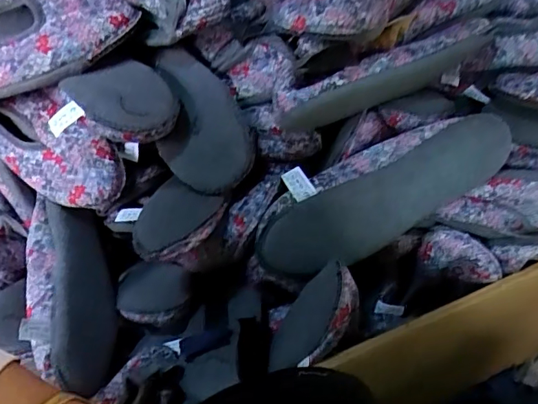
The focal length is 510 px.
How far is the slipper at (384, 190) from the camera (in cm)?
51.2
